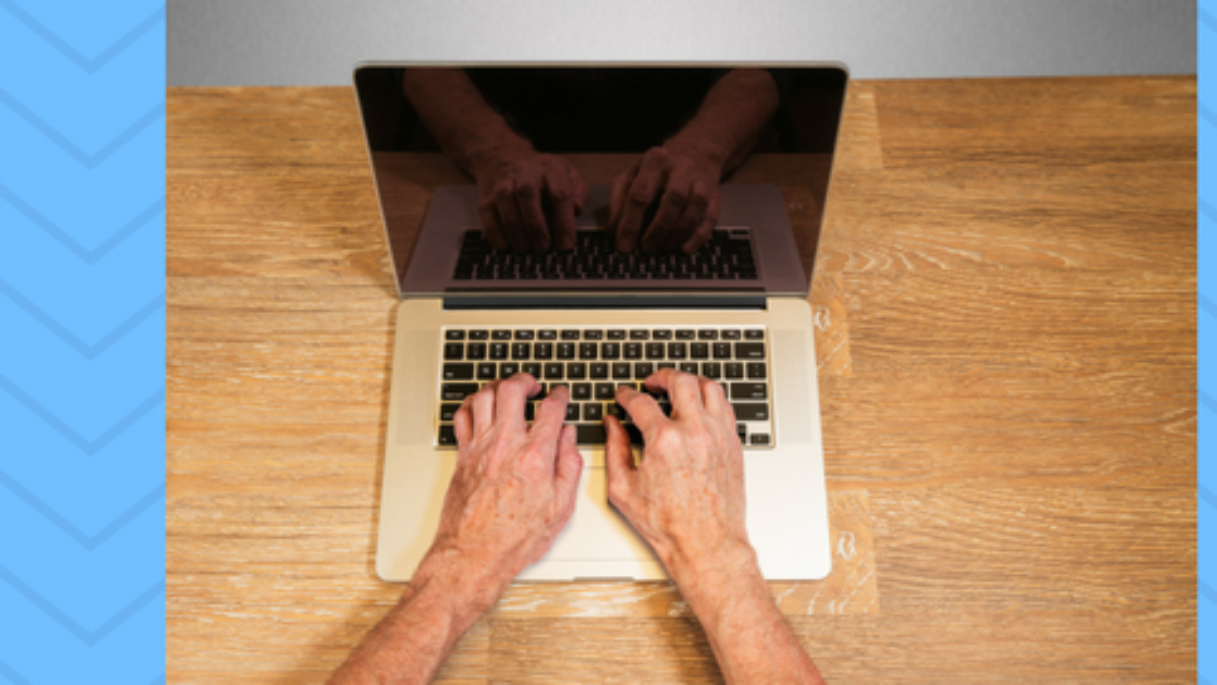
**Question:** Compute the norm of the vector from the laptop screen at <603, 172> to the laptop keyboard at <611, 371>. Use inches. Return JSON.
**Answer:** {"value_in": 6.5}

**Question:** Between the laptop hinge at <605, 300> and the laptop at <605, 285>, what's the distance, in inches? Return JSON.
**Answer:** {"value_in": 0.6}

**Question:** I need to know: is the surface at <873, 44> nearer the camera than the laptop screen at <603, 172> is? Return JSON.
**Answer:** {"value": false}

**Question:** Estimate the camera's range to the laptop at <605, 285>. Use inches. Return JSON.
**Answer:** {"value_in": 31.6}

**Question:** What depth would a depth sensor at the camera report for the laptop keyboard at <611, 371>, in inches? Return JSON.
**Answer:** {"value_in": 31.1}

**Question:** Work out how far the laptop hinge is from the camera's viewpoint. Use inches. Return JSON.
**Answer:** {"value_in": 32.0}

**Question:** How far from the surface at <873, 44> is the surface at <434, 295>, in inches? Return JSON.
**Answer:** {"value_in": 23.2}

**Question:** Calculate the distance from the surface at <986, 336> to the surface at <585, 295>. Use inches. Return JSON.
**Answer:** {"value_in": 13.9}

